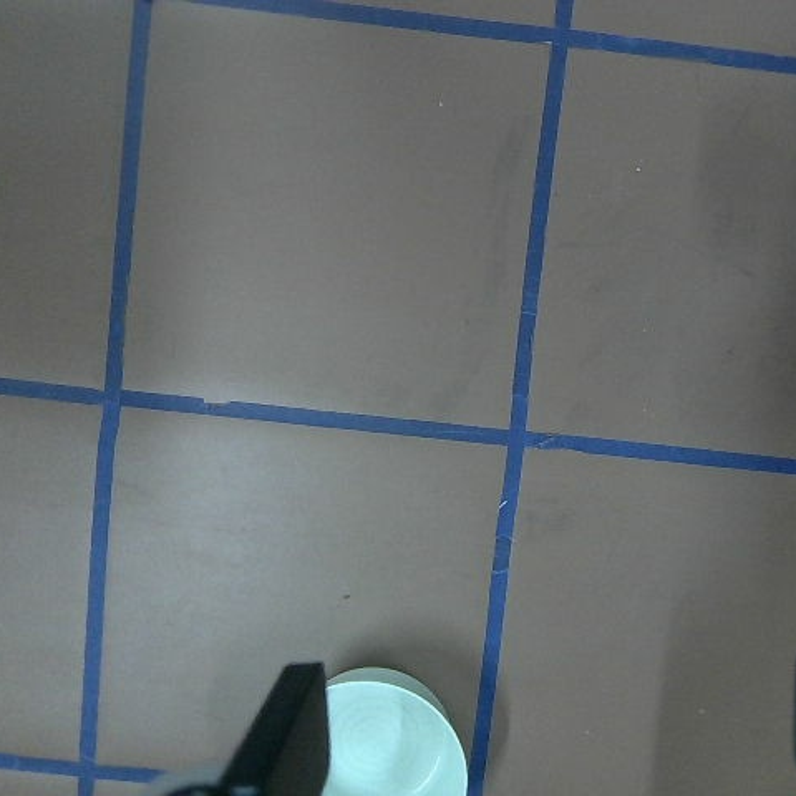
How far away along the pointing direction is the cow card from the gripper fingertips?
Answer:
No cow card in this image.
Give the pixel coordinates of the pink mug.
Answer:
Not in frame.
